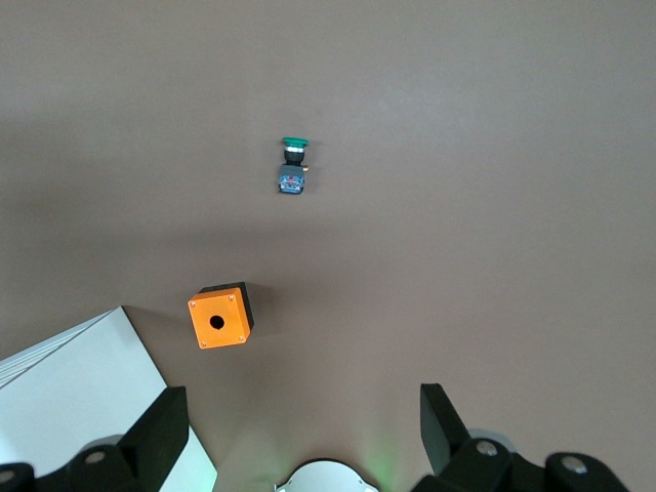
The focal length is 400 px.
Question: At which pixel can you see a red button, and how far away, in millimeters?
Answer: There isn't a red button in this view.

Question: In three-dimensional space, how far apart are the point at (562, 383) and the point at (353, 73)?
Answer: About 605 millimeters, straight-line.

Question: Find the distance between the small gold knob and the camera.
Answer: I can't answer that: there isn't a small gold knob in the photo.

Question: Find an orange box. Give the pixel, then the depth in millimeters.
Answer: (218, 319), 594 millimeters

